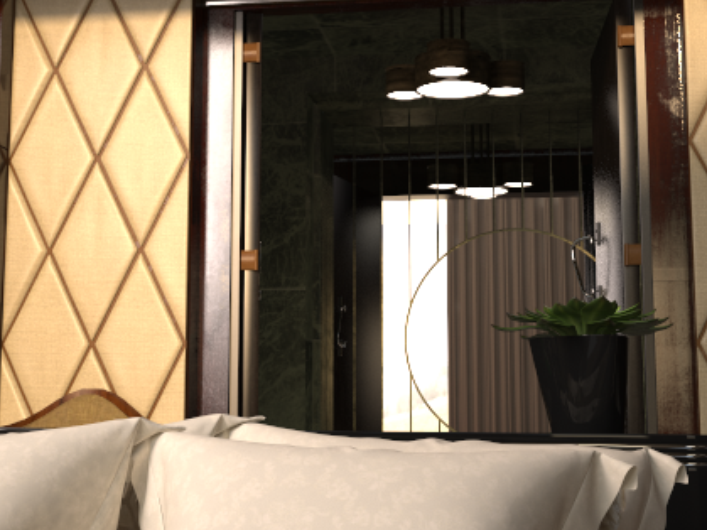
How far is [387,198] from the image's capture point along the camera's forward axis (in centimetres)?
649

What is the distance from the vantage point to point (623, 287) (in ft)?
15.0

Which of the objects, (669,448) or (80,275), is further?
(80,275)

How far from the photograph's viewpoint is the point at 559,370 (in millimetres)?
2277

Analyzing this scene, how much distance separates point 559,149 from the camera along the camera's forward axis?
642 centimetres

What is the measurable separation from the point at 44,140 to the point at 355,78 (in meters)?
1.88

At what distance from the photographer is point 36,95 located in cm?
473

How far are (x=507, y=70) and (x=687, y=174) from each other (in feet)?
3.78

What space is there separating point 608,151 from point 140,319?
161cm

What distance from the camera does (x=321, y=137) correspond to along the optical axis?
6.38 metres

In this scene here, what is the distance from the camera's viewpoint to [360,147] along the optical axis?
6539 mm

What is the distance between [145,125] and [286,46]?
1569mm

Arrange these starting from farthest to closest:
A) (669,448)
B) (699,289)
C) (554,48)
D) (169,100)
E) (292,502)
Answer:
(554,48)
(169,100)
(699,289)
(669,448)
(292,502)

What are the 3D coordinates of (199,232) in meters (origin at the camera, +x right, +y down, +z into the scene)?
(-0.49, -0.10, 4.74)

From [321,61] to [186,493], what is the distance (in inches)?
190

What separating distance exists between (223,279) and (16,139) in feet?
2.65

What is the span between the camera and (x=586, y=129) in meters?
6.42

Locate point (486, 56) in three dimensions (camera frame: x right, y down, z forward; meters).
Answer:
(0.48, -0.75, 5.40)

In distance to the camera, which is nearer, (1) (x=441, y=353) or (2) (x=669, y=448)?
(2) (x=669, y=448)

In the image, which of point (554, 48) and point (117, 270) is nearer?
point (117, 270)

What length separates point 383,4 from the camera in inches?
188

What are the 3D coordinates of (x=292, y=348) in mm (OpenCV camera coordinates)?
(-250, 340, 6133)

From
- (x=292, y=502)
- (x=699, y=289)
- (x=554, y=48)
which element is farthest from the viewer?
(x=554, y=48)
